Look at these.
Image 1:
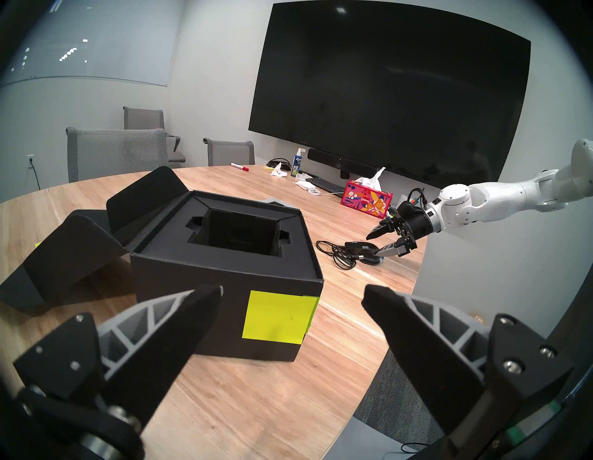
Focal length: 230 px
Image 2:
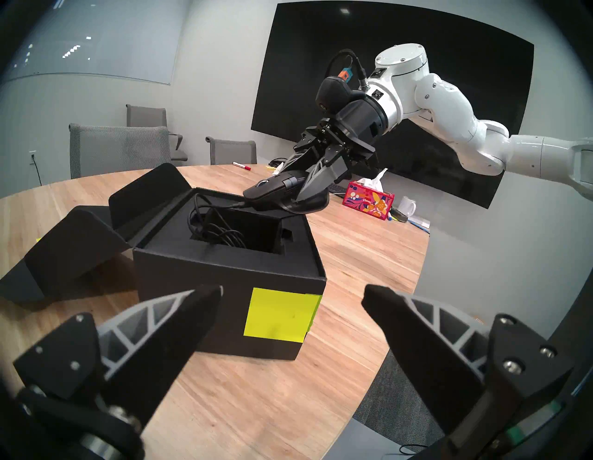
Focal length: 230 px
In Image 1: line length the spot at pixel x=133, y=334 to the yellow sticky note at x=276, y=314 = 21 cm.
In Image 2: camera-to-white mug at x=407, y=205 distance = 124 cm.
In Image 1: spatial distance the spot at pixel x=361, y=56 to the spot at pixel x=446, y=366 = 157 cm.
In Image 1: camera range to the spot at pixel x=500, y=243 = 116 cm.
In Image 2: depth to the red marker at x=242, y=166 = 135 cm.
